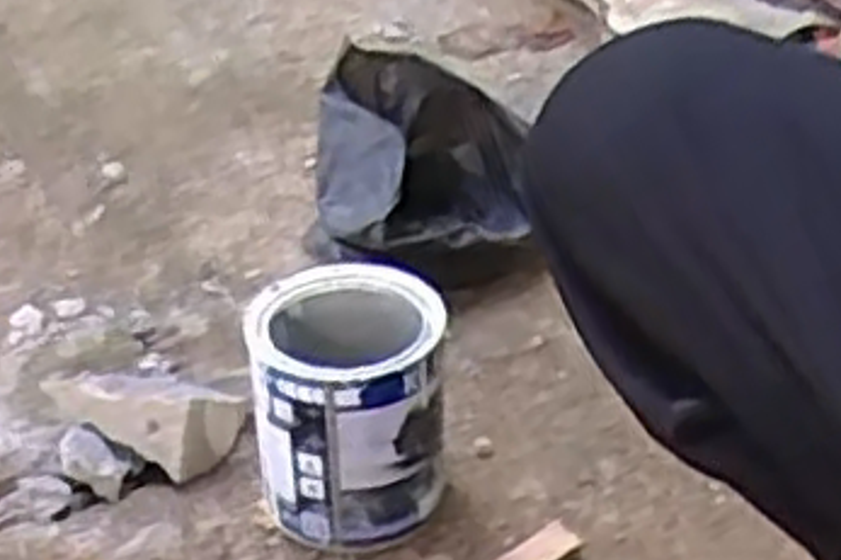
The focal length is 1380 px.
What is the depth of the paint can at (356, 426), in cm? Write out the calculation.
Edges: (340, 263), (340, 553)
Real size: about 17.1 cm
Apparent size = 553 - 263 = 290 px
Distance from the camera = focal length * real size / apparent size = 1380 * 17.1 / 290 = 81.4 cm
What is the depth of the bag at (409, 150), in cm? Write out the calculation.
Edges: (421, 52), (421, 276)
Real size: about 16.6 cm
Apparent size = 276 - 52 = 224 px
Distance from the camera = focal length * real size / apparent size = 1380 * 16.6 / 224 = 102.3 cm
